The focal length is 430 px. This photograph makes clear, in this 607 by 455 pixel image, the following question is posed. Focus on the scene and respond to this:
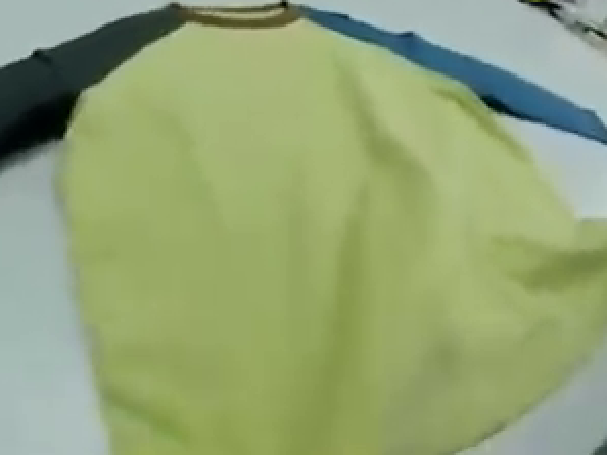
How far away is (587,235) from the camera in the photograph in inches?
10.74

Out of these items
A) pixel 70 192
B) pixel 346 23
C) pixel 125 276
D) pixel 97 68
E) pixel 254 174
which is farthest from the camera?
pixel 346 23

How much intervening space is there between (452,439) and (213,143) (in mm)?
190

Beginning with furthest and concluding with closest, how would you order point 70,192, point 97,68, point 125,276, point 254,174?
point 97,68
point 254,174
point 70,192
point 125,276

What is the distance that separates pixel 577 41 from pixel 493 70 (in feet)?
3.018

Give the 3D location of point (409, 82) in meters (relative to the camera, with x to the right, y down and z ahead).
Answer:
(0.092, -0.128, 0.355)

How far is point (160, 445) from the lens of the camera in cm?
12.7

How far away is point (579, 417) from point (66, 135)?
318mm

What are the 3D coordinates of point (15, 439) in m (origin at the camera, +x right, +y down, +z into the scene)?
(-0.101, 0.070, 0.113)

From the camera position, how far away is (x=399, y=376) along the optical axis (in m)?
0.166

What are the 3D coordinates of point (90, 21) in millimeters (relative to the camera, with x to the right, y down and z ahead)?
(-188, -205, 341)

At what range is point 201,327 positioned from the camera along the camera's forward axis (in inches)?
6.32

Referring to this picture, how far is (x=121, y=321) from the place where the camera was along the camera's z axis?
0.154 meters

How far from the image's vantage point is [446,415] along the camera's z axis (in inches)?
6.29

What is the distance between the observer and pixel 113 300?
0.521 ft

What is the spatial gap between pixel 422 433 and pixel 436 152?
0.195 m

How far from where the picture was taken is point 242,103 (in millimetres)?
270

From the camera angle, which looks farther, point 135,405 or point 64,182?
point 64,182

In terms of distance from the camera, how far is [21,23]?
13.03 inches

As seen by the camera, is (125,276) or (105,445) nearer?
(105,445)

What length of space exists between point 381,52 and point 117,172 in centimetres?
28.5

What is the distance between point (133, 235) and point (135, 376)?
67mm

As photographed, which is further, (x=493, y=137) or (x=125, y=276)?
(x=493, y=137)
